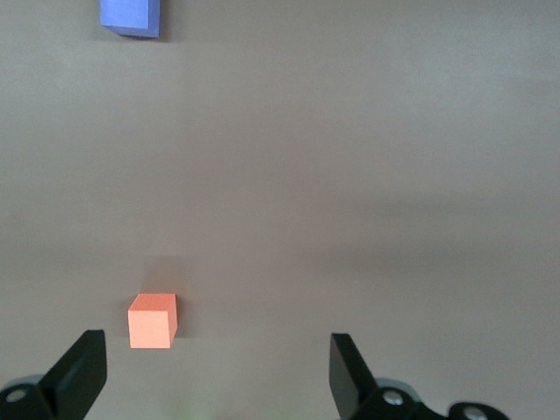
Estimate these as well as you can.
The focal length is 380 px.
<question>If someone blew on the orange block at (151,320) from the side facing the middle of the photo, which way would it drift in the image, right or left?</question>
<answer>Left.</answer>
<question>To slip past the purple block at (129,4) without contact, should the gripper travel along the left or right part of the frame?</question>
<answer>Right.</answer>
